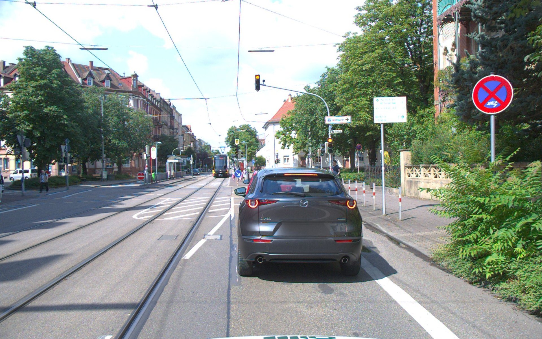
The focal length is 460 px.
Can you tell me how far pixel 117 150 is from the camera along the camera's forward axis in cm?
6466

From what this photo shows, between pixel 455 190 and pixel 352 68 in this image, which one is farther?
pixel 352 68

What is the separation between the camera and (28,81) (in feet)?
148

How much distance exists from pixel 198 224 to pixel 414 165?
1125cm

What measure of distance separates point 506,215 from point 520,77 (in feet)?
17.8

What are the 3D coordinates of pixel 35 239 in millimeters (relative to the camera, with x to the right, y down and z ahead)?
(-5494, 1583, 10440)

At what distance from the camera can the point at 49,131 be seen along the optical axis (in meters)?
46.7

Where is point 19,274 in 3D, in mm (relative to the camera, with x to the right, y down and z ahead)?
(-3800, 1527, 6763)

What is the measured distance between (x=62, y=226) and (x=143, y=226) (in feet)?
7.73

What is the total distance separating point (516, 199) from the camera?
609 centimetres

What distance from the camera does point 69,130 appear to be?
44.6m

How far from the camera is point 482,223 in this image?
6.47 metres

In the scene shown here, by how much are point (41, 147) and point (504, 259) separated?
153ft

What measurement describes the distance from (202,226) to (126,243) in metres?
2.82

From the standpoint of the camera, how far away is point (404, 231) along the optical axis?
11.4 meters

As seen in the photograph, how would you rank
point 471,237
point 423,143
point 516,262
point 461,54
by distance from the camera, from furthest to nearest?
1. point 423,143
2. point 461,54
3. point 471,237
4. point 516,262

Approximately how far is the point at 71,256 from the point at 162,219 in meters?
5.63

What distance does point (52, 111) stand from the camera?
43.7 meters

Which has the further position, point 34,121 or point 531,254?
point 34,121

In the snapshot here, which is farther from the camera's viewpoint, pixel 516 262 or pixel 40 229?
pixel 40 229

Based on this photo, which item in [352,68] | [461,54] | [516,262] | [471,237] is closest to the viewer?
[516,262]

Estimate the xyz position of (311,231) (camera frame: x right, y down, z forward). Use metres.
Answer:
(0.48, 0.82, 6.03)

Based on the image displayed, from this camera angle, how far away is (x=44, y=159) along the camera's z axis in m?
46.0
